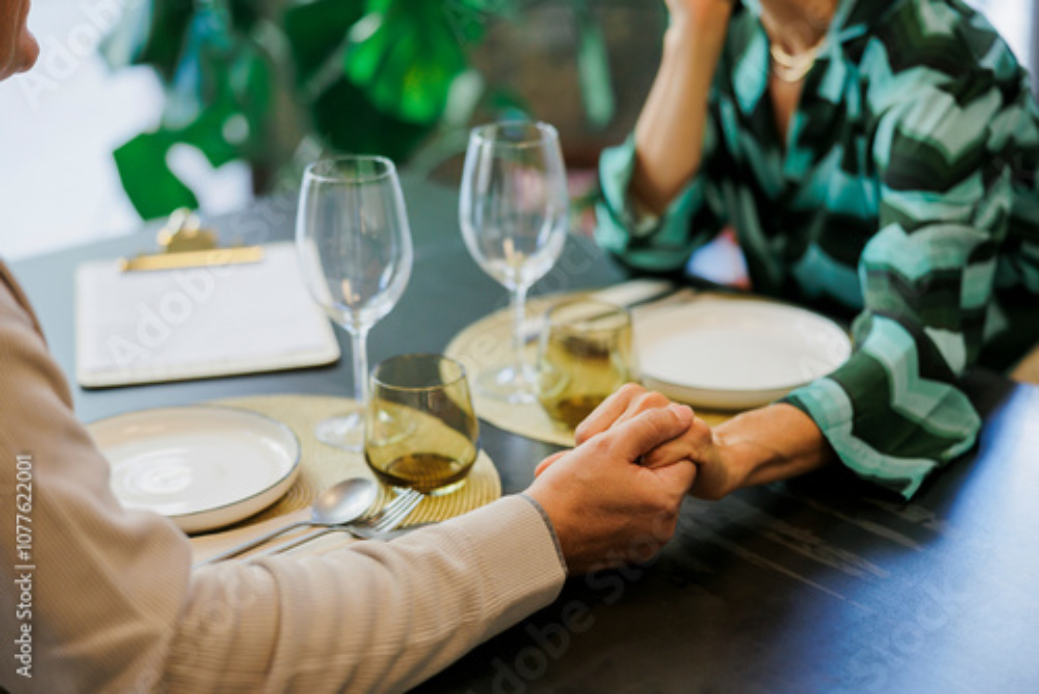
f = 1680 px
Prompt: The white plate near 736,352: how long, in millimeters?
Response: ~184 millimeters

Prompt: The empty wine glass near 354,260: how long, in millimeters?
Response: ~223 millimeters

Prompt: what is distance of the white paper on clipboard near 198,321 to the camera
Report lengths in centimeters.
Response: ~153.9 centimeters

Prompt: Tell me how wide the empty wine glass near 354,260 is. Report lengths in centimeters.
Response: ~8.4 centimeters

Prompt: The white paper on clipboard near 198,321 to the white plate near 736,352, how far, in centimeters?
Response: ~49.0 centimeters

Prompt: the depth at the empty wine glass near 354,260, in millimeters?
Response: ~1279 millimeters

